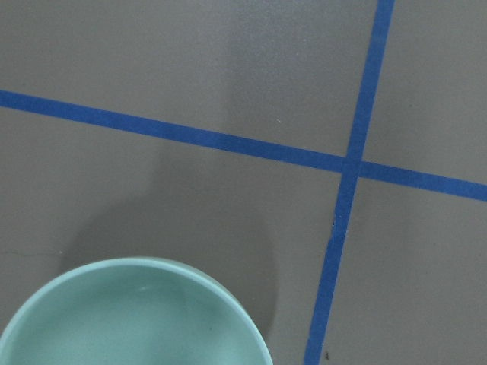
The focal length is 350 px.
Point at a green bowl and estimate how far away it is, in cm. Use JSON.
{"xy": [141, 311], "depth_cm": 21.1}
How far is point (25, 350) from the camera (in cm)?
17.3
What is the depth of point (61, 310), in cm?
18.5
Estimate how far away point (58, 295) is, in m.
0.171
